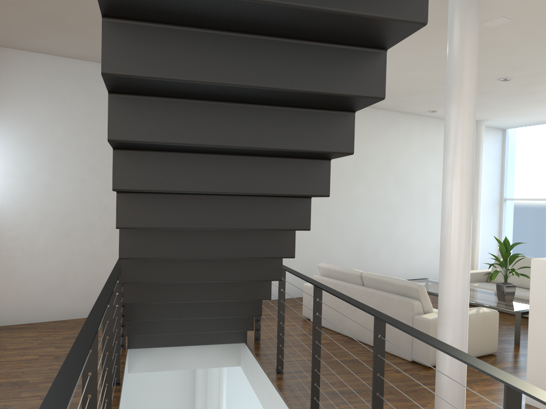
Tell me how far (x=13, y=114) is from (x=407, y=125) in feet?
15.6

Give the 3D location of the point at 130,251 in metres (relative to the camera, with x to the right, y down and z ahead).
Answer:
(-0.71, 0.17, 2.37)

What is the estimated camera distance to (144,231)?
7.81 feet

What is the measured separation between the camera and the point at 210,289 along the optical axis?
9.74 feet

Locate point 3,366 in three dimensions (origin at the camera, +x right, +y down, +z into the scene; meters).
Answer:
(-1.79, 0.99, 3.14)

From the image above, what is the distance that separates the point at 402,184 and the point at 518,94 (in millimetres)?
1811

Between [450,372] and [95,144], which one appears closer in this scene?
[450,372]

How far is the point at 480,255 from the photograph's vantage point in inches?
292

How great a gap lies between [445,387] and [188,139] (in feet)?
5.82

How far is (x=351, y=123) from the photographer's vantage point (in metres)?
1.85

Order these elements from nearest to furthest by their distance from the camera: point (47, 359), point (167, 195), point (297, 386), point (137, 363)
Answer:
point (167, 195) → point (297, 386) → point (47, 359) → point (137, 363)

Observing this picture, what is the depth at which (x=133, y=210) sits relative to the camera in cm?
213

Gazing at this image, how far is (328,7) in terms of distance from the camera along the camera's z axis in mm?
1300

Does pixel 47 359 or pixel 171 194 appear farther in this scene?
pixel 47 359

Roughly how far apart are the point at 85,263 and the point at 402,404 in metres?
3.12

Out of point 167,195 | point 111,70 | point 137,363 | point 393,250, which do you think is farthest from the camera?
point 393,250

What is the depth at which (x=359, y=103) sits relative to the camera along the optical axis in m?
1.69

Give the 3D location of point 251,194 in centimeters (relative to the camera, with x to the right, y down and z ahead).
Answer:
(-9, -10, 202)

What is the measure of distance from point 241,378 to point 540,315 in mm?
3434

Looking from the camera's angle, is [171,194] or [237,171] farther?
[171,194]

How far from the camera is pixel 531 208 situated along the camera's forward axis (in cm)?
725

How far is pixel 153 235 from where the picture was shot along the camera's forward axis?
7.86 feet

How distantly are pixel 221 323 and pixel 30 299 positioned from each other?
1.93 meters
